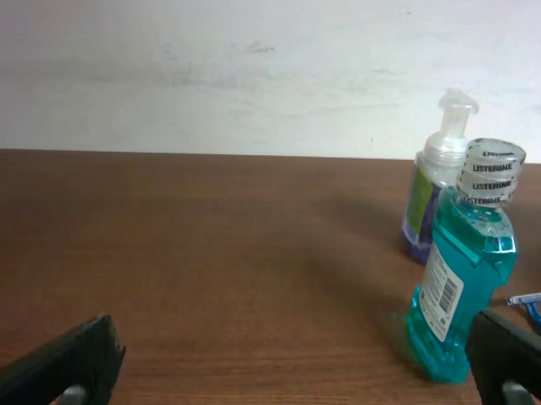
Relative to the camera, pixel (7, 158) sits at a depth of 62.1 cm.
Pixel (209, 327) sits 31.1 cm from the camera.
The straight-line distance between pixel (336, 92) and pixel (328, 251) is 28.9 cm.
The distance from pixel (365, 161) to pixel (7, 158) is 58.5 cm.
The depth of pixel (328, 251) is 39.7 cm.
